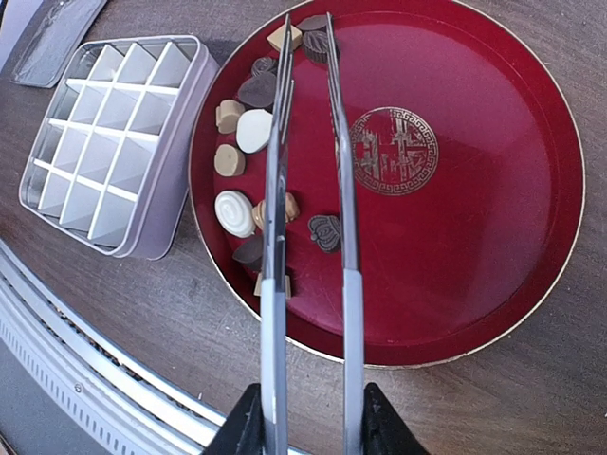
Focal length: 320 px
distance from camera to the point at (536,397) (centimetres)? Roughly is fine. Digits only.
18
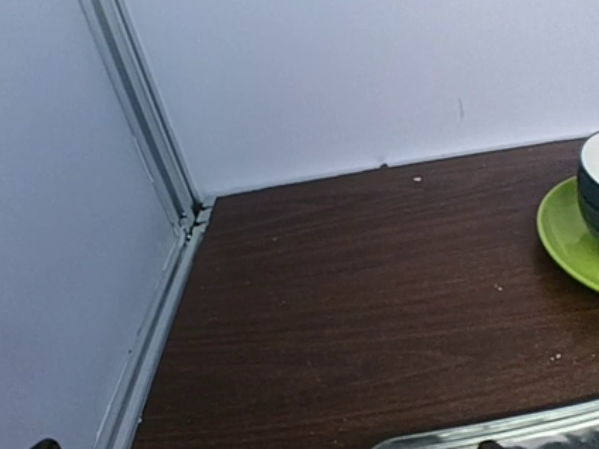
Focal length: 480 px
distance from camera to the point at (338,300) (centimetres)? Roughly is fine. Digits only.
33
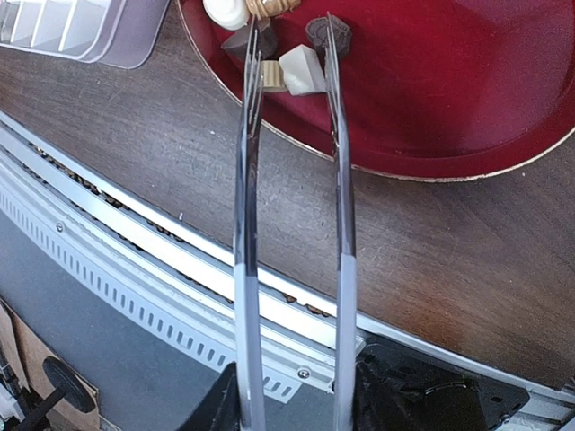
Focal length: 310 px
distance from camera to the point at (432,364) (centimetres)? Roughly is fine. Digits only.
21
